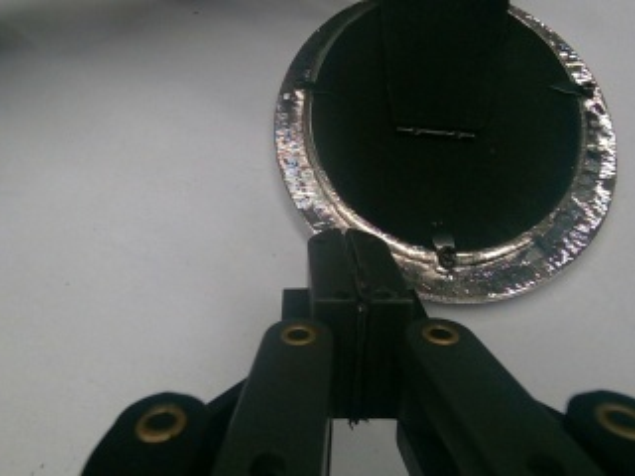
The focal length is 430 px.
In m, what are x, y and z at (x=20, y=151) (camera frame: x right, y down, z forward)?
(-0.119, -0.035, 0.168)

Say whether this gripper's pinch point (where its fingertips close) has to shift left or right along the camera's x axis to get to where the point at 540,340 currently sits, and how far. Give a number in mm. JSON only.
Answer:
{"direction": "right", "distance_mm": 57}

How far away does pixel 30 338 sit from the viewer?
0.405 feet

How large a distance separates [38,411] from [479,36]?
7.86 inches

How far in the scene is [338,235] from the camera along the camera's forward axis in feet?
0.322

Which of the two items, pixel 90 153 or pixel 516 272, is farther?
pixel 90 153

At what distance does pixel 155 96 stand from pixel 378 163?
0.342 feet

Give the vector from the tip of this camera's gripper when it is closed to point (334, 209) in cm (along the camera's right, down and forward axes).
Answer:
(-0.1, -1.6, 3.2)

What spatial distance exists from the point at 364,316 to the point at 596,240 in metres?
0.108

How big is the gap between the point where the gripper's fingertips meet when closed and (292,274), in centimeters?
2.8

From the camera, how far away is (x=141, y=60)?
20.0 cm

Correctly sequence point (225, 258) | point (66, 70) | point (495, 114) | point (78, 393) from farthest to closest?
1. point (66, 70)
2. point (495, 114)
3. point (225, 258)
4. point (78, 393)

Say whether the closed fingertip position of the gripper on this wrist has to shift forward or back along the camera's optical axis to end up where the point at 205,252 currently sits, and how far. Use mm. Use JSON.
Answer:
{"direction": "forward", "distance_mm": 28}

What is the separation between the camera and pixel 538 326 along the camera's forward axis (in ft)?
0.411

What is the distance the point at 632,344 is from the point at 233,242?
0.121 meters

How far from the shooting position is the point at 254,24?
0.705 feet

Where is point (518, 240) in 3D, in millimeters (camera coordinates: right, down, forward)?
(62, 1, 135)

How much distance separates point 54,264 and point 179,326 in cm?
5.0

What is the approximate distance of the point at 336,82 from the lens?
171 millimetres

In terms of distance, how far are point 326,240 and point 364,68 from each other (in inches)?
4.17

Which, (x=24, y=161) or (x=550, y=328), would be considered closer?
(x=550, y=328)

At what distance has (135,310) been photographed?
0.129m

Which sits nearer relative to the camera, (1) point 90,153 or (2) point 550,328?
(2) point 550,328

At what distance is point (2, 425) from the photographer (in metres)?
0.110

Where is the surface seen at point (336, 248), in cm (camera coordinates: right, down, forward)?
(0.4, 0.2, 9.2)

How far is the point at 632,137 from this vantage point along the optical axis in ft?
0.551

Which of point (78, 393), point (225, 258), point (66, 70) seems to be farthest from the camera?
point (66, 70)
